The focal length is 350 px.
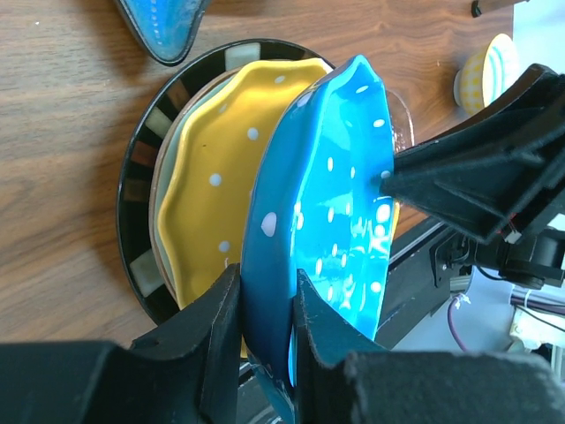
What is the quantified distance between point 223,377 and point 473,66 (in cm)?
51.1

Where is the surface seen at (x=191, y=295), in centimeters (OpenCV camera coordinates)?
(-5.4, 4.5, 19.1)

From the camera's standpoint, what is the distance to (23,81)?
7.31 inches

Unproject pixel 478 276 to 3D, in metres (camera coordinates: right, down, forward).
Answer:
(0.361, 0.118, 0.650)

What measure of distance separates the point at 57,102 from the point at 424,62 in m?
0.414

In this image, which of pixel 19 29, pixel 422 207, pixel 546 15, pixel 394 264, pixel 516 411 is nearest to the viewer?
pixel 516 411

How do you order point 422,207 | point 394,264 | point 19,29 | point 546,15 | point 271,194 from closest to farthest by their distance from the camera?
point 271,194 < point 19,29 < point 422,207 < point 394,264 < point 546,15

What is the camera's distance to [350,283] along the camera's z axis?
242mm

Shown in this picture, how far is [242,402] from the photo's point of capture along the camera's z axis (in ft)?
1.031

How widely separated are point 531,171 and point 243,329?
0.637ft

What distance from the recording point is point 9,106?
183 millimetres

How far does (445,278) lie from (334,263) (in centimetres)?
40.1

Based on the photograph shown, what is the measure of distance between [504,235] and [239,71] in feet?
0.660

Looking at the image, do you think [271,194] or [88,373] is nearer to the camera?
[88,373]

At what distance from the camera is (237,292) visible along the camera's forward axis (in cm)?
11.2

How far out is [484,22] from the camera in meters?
0.535

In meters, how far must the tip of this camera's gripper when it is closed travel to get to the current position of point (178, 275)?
0.058

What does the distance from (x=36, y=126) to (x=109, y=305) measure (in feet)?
0.392

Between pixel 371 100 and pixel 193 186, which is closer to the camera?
pixel 193 186

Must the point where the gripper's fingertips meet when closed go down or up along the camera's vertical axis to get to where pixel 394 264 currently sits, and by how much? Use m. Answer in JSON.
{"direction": "down", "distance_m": 0.041}

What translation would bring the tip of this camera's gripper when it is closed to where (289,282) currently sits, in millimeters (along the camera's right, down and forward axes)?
(8, -2, -35)

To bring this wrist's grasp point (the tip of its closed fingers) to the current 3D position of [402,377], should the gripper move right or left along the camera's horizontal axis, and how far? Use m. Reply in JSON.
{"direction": "right", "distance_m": 0.019}

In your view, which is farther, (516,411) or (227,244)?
(227,244)

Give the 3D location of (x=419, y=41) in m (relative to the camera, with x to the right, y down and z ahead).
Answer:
(0.165, -0.217, 0.427)

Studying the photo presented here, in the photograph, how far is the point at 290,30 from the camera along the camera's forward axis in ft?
0.972

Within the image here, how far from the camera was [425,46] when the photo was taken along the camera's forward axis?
437mm

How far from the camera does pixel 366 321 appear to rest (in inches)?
9.88
